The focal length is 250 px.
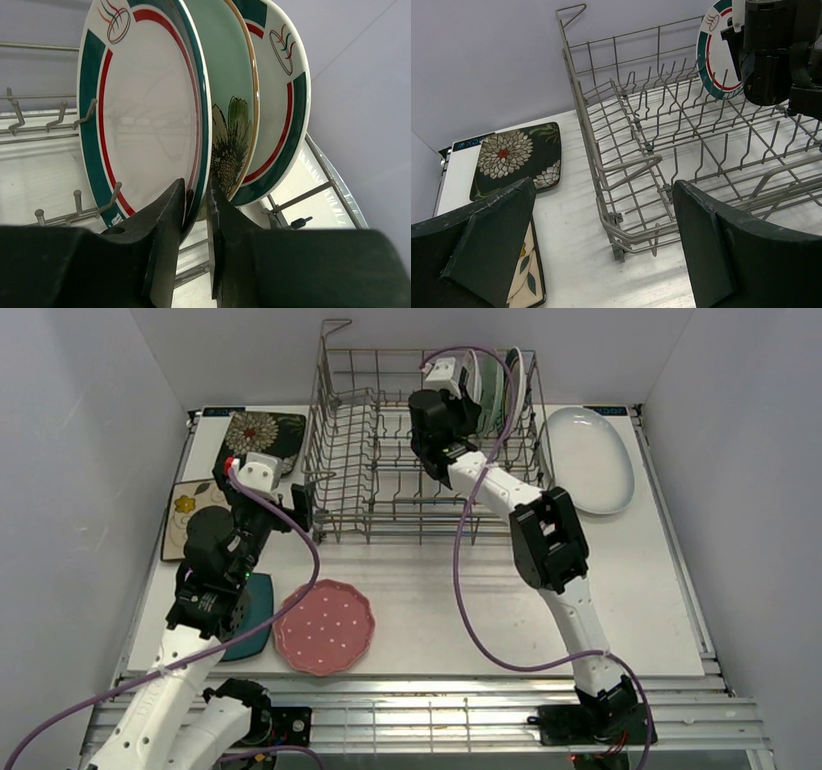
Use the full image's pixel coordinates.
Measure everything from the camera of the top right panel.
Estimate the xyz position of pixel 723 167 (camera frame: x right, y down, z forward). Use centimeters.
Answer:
(22.0, 2.1, 49.5)

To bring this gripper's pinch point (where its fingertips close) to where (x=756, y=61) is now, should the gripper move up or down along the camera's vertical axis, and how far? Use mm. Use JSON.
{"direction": "up", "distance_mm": 123}

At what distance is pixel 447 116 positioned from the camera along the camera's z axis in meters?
0.60

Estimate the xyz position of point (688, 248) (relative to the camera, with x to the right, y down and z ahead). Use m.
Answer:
(0.036, 0.044, 0.120)

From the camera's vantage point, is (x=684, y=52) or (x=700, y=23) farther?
(x=684, y=52)

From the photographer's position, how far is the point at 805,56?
0.25m

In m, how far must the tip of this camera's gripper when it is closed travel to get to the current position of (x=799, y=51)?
0.25

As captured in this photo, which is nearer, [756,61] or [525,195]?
[525,195]

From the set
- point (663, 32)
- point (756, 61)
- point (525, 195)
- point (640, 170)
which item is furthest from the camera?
point (663, 32)

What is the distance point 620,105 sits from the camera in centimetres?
64.0

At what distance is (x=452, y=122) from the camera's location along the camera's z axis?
616 millimetres

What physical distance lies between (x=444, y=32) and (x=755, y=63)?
0.54 meters

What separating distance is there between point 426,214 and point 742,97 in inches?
30.68

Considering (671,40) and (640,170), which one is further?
(671,40)

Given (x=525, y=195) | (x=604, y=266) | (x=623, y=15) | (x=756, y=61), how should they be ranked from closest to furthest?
(x=525, y=195) < (x=756, y=61) < (x=604, y=266) < (x=623, y=15)

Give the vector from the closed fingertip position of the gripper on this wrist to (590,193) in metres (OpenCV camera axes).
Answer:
(-0.037, 0.058, 0.357)

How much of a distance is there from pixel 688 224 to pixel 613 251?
336 millimetres

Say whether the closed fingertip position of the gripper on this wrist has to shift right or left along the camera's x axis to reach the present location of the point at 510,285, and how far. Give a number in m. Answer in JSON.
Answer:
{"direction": "left", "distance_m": 0.042}

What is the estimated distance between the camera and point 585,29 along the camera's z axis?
0.55 m

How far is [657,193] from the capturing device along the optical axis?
47.3 cm

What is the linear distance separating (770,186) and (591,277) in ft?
1.17

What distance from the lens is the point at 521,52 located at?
0.54m

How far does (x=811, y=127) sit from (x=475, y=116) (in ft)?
2.49

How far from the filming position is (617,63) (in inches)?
24.40

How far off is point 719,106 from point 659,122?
5.95 inches

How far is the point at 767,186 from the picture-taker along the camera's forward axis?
1.517ft

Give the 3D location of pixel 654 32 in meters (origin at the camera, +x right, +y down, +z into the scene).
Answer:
(0.101, -0.292, 0.589)
